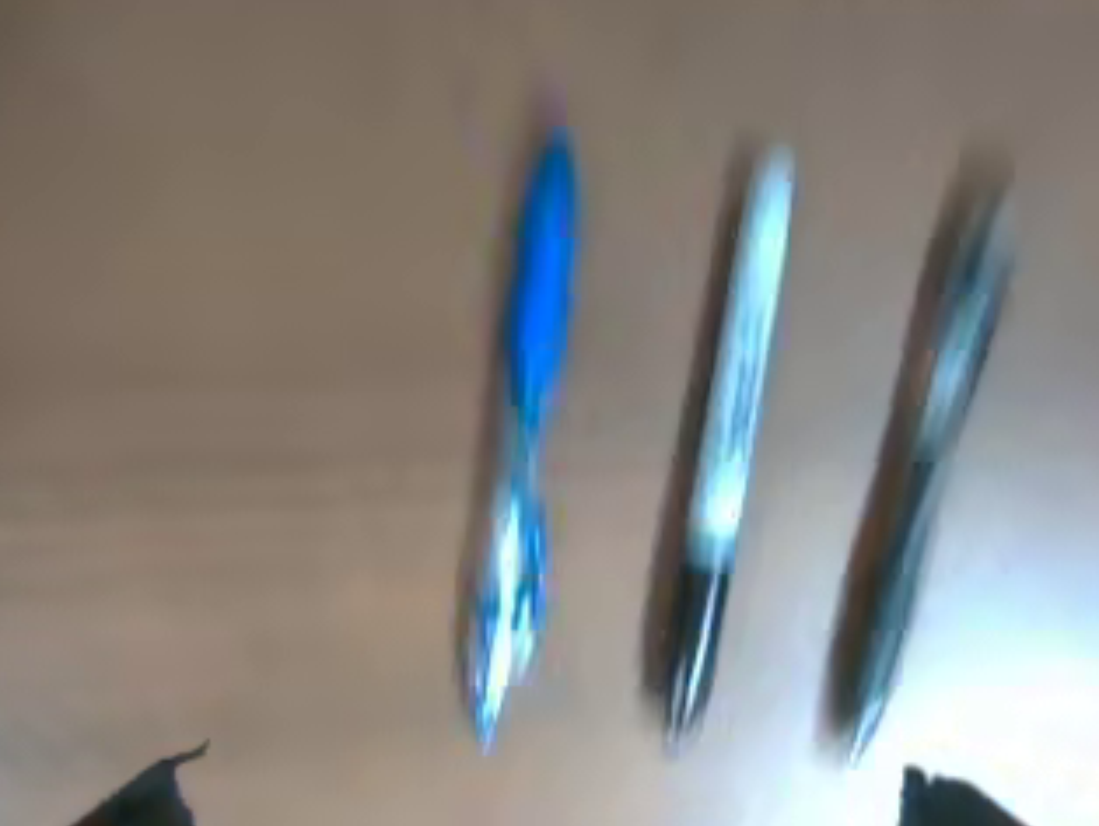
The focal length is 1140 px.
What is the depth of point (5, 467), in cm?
29.4
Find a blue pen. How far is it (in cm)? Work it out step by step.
Location: (526, 421)
Opposite edges: (491, 744), (563, 132)
Size in the image = sqrt((563 - 491)**2 + (744 - 132)**2) = 616 px
Actual size ~ 16.4 cm
Depth = focal length * actual size / size in the image = 1140 * 16.4 / 616 = 30.4 cm
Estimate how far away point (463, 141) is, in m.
0.295
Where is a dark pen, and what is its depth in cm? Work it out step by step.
Location: (925, 456)
Opposite edges: (848, 749), (993, 168)
Size in the image = sqrt((993 - 848)**2 + (749 - 168)**2) = 599 px
Actual size ~ 16.3 cm
Depth = focal length * actual size / size in the image = 1140 * 16.3 / 599 = 31.0 cm
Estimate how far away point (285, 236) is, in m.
0.294
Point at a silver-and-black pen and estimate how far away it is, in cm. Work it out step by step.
Location: (726, 439)
Opposite edges: (676, 740), (774, 150)
Size in the image = sqrt((774 - 676)**2 + (740 - 150)**2) = 598 px
Actual size ~ 16.1 cm
Depth = focal length * actual size / size in the image = 1140 * 16.1 / 598 = 30.7 cm
